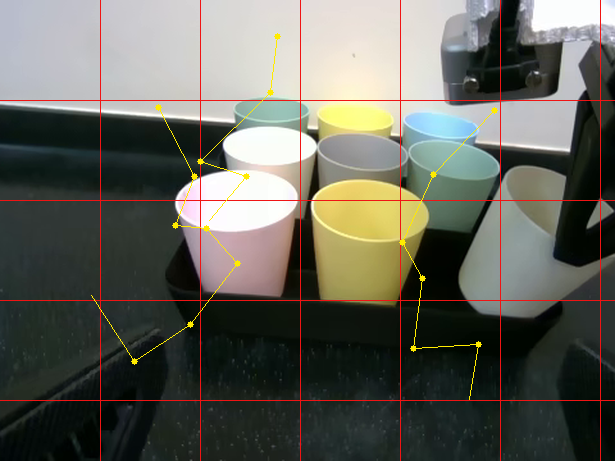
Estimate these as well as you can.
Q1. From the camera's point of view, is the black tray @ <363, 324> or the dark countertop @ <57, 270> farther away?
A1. the dark countertop

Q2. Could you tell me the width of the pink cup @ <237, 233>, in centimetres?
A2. about 7 cm

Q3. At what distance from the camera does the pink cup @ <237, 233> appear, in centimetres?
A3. about 24 cm

